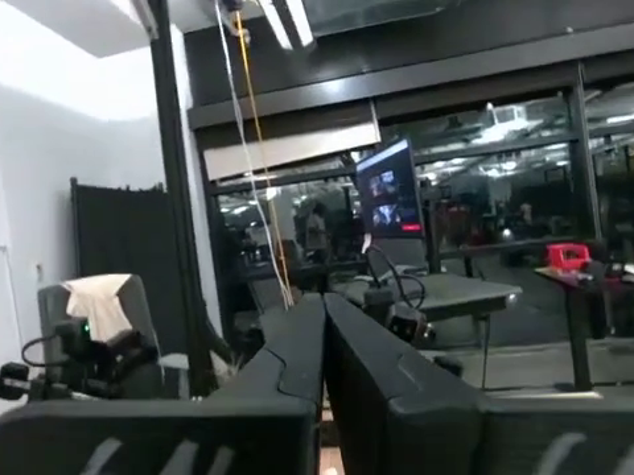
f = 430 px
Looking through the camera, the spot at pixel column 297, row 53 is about 360.6 cm away.
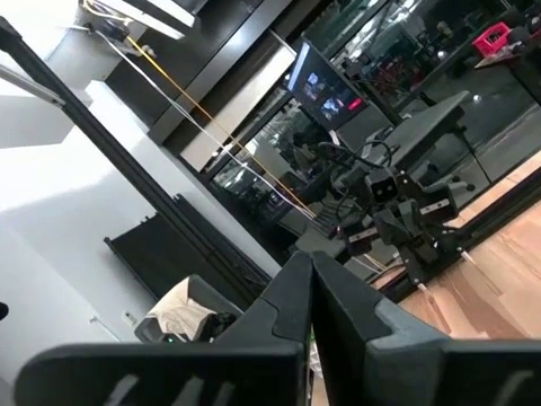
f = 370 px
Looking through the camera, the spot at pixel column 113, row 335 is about 290.1 cm away.
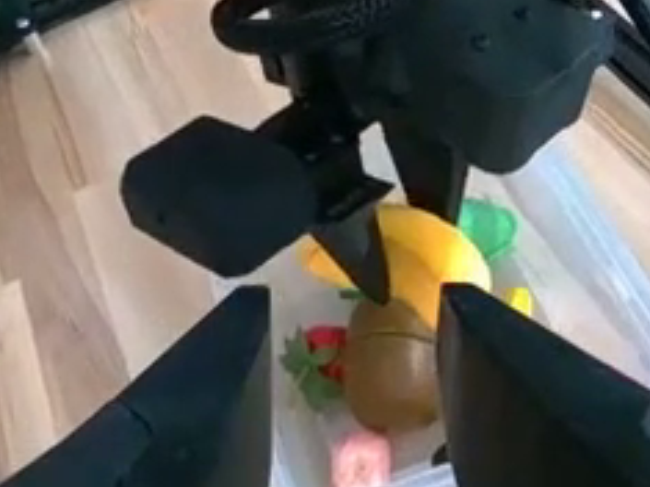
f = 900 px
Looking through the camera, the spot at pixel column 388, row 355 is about 38.7 cm away.
